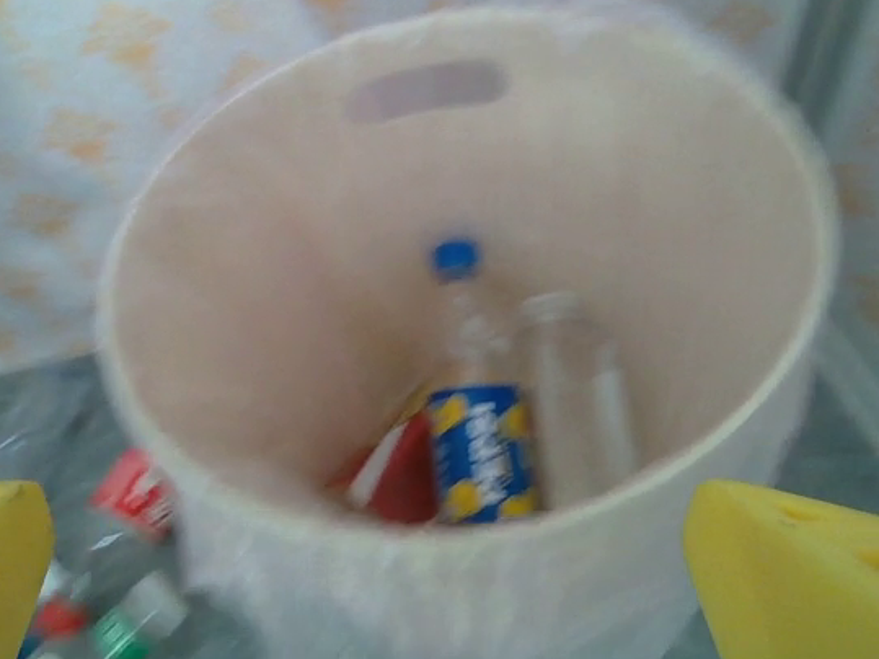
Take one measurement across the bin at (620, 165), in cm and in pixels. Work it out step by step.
Actual span: about 22.8 cm
Edge pixels: (100, 335), (814, 335)
Span in the image = 814 - 100 = 714 px
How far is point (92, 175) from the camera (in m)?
0.513
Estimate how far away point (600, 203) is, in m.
0.347
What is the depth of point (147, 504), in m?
0.461
